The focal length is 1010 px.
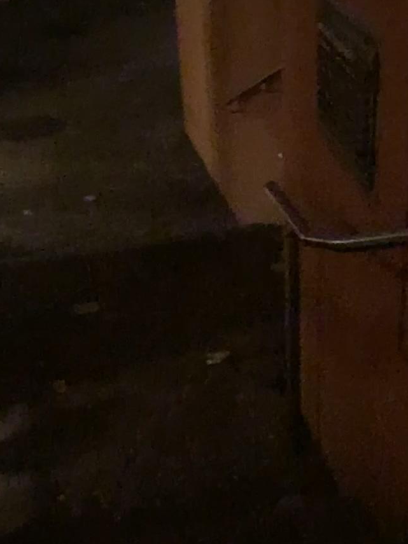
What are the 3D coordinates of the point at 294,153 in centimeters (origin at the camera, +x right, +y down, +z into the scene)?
(25, -33, 283)

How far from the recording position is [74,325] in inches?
164

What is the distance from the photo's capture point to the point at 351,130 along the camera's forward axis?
241cm

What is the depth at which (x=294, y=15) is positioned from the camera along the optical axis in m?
2.70

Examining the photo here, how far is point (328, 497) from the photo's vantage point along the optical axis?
9.51 ft

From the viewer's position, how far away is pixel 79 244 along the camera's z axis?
4.84 meters

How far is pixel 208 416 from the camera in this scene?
11.5ft

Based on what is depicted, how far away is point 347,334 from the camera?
2588 millimetres

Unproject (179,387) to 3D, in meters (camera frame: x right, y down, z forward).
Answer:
(-0.09, 0.42, 3.68)

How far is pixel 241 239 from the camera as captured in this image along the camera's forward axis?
4.92 metres

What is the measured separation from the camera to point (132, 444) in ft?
11.1
